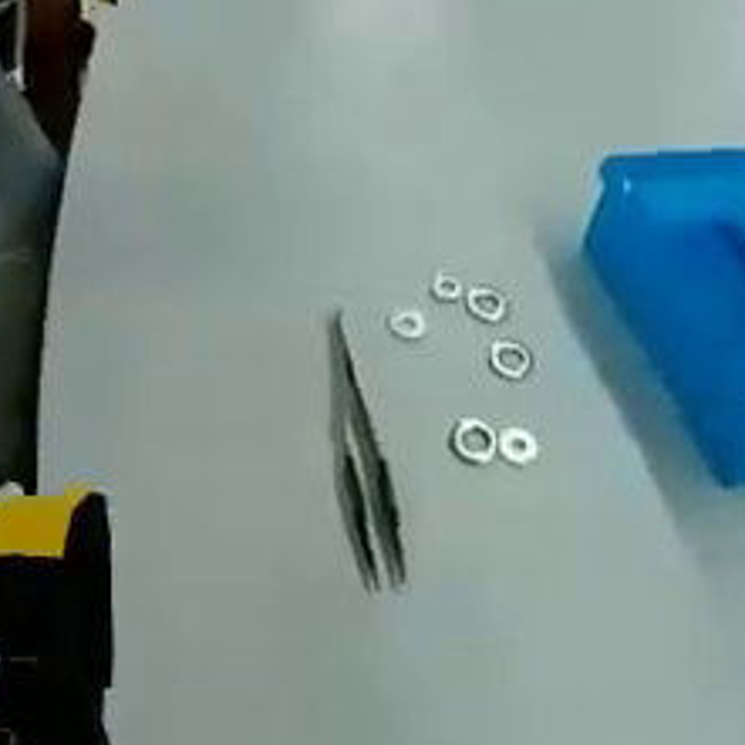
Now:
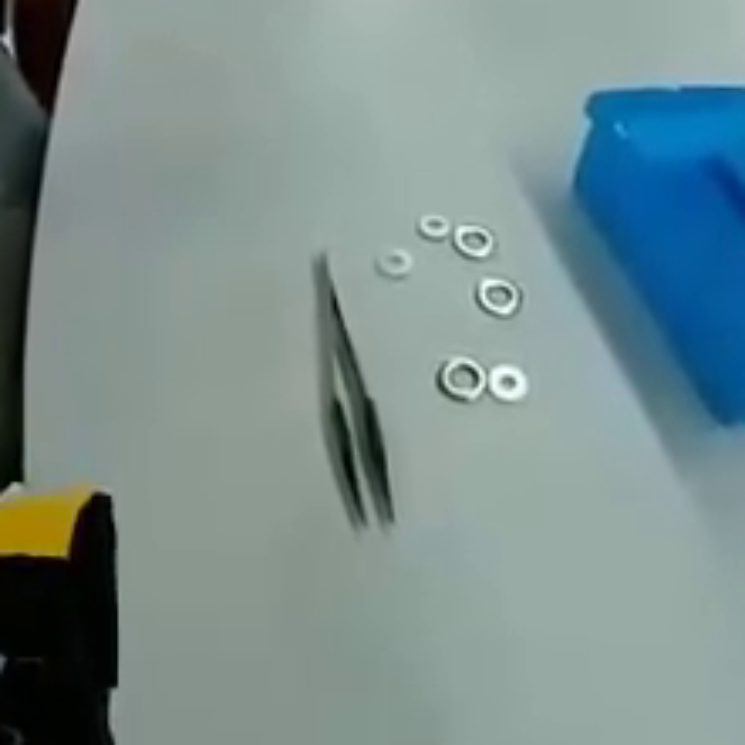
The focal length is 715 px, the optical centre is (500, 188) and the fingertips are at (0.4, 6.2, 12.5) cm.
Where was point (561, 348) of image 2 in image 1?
[570, 411]
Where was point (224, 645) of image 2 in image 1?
[232, 693]
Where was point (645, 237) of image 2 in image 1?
[655, 300]
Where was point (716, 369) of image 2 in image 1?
[721, 431]
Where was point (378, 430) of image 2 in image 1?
[391, 490]
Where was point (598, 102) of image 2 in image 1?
[611, 165]
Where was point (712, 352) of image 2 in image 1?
[719, 414]
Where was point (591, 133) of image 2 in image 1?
[603, 195]
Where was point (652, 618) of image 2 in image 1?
[654, 677]
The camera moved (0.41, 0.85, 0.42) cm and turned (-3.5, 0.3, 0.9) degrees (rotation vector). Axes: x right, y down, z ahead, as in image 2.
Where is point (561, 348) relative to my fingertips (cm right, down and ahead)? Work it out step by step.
In image 1: (570, 411)
Lens distortion: too large to triangulate
Depth by eye ≈ 29.7 cm
Right of the camera ≈ 2.6 cm
Down from the camera ≈ 6.8 cm
Offset = (right, down, depth) − fingertips = (2.6, 6.8, 29.7) − (0.4, 6.2, 12.5) = (2.2, 0.6, 17.2) cm
Between the fingers? no
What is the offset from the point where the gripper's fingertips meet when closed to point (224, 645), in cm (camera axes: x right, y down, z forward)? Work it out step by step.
In image 1: (232, 693)
Lens distortion: too large to triangulate
Depth by eye ≈ 17.6 cm
Right of the camera ≈ -8.6 cm
Down from the camera ≈ 14.2 cm
Offset = (right, down, depth) − fingertips = (-8.6, 14.2, 17.6) − (0.4, 6.2, 12.5) = (-9.0, 8.0, 5.1) cm
Between the fingers? no
